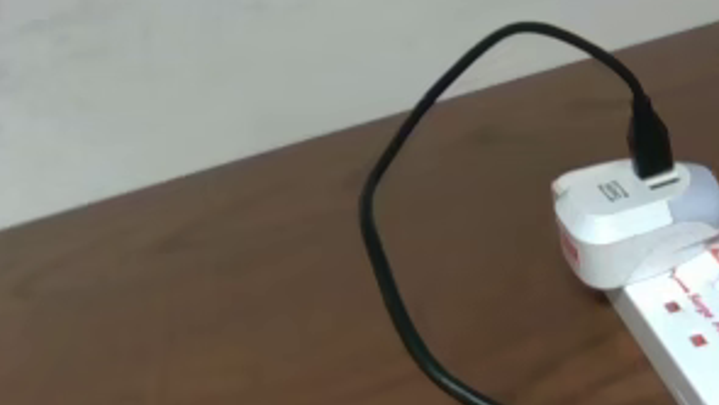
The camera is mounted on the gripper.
Input: How far away does the surface at column 322, row 323 sit from the point where this was shot? Round it. Don't use digits.
Output: Forty-one centimetres
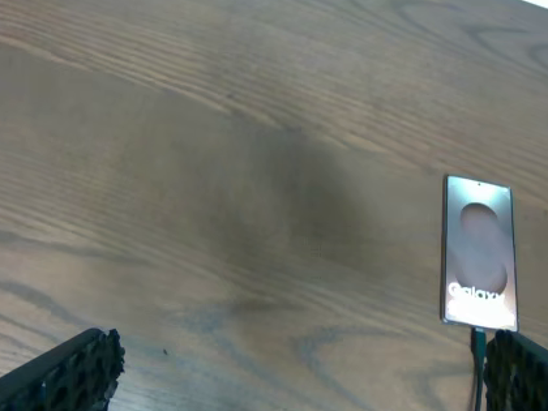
Input: How far away does the surface at column 5, row 64 sit from the point where this was shot? Round it. Don't use digits.
Output: Forty-six centimetres
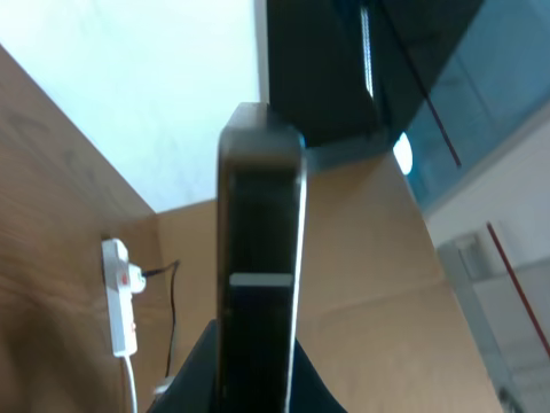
Input: How far away does the surface at column 454, row 208 sit from the point where this was shot? Round it. Don't use digits.
Output: Two hundred fifty-two centimetres
